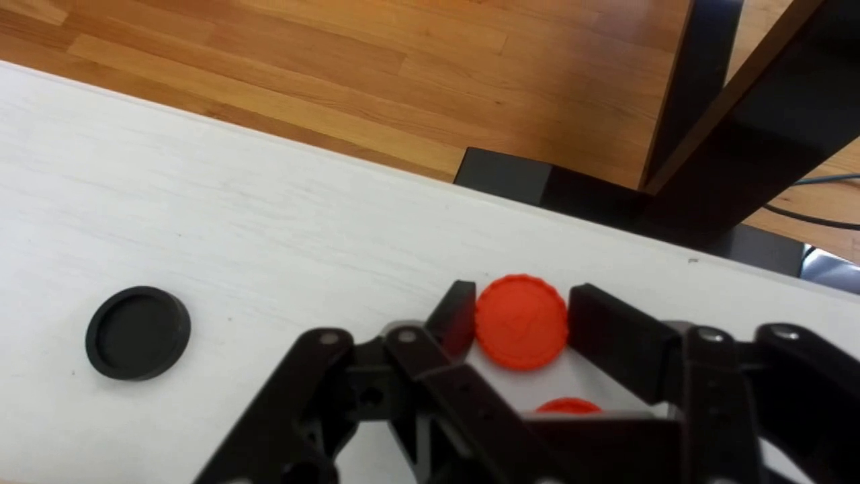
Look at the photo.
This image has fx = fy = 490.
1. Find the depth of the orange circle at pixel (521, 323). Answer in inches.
approx. 6.4 in
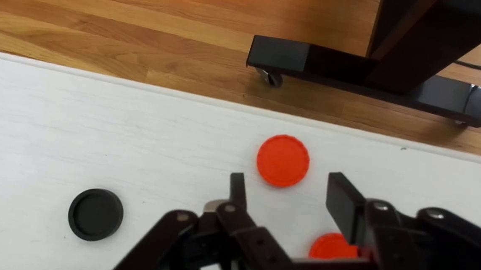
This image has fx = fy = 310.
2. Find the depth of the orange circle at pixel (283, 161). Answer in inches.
approx. 7.3 in
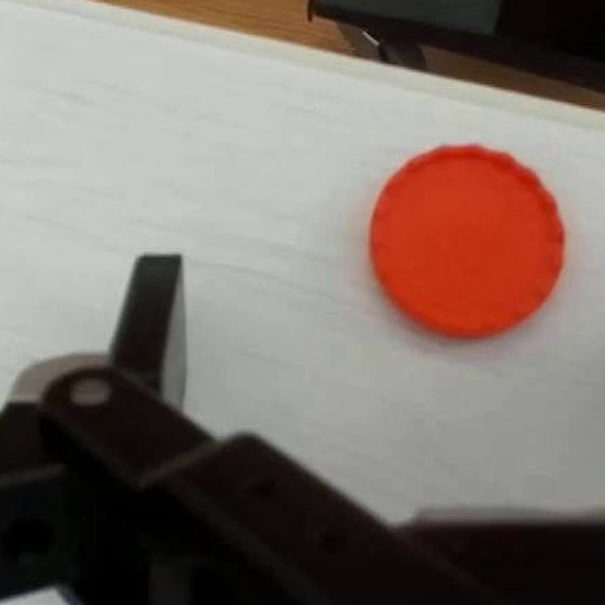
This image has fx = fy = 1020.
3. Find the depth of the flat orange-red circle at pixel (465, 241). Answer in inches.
approx. 6.5 in
